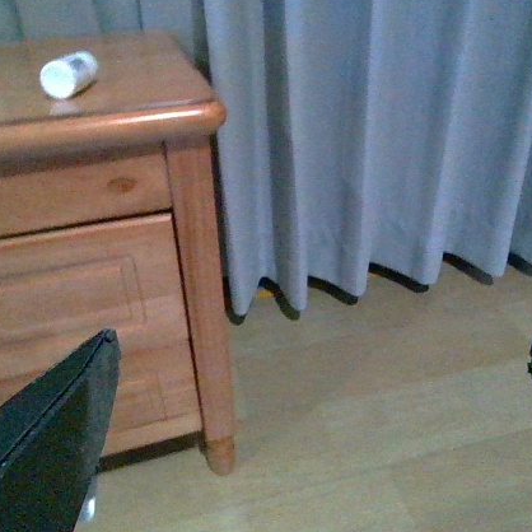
From fingertips to the medicine bottle, what's the distance? (in meters)
Roughly 0.400 m.

